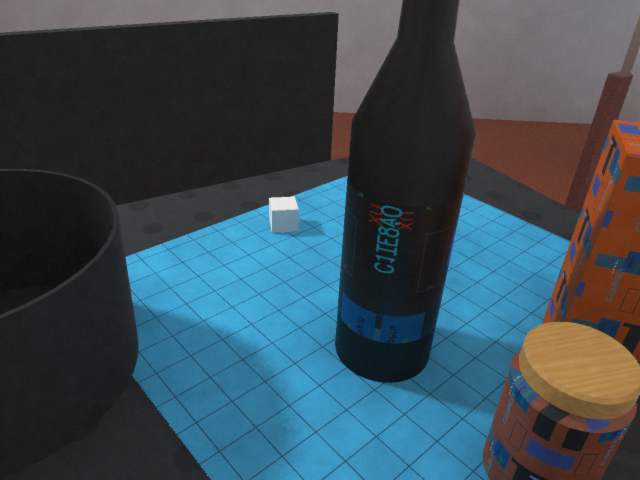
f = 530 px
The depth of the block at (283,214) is 554 mm.
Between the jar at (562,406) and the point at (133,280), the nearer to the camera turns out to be the jar at (562,406).
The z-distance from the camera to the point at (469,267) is 525 mm.
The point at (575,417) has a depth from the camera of 265 mm.
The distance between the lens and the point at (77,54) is 786 mm.
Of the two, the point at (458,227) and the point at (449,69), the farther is the point at (458,227).
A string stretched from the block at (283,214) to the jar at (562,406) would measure 348 mm.
